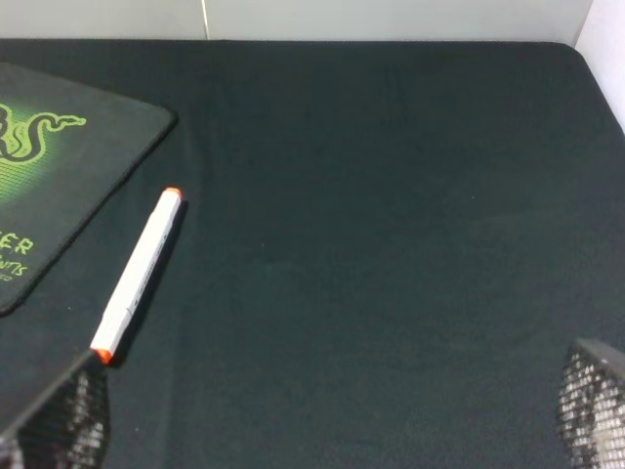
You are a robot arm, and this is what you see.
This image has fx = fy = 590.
For this image, is the camera closer to the point at (575, 313) or not, when compared with the point at (215, 204)? Yes or no? Yes
depth of the point at (531, 71)
In inches, please. Approx. 23.3 in
What's the z-distance of the point at (169, 313) from the camera in inches? Approx. 16.2 in
Is the point at (203, 244) or the point at (404, 413) the nearer one? The point at (404, 413)
In this picture, how far from the camera is the point at (489, 166) in inches? Approx. 19.9 in
The point at (215, 204) and the point at (489, 166): distance in inches? Approx. 9.2 in
